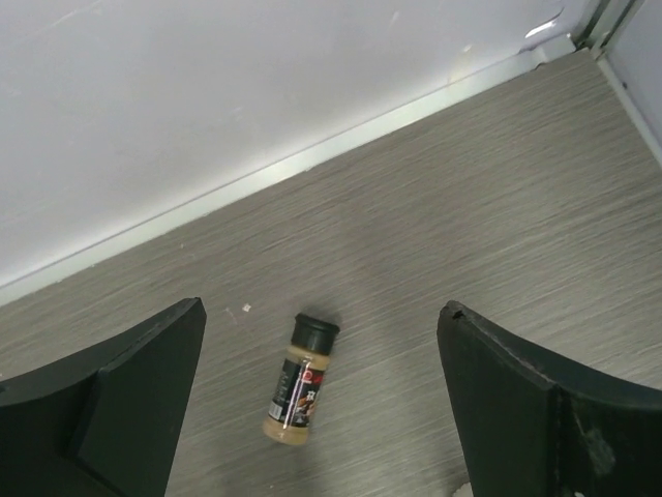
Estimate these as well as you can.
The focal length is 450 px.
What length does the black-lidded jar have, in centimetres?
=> 10.8 cm
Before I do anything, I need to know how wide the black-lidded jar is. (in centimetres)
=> 3.5 cm
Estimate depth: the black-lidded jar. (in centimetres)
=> 37.5 cm
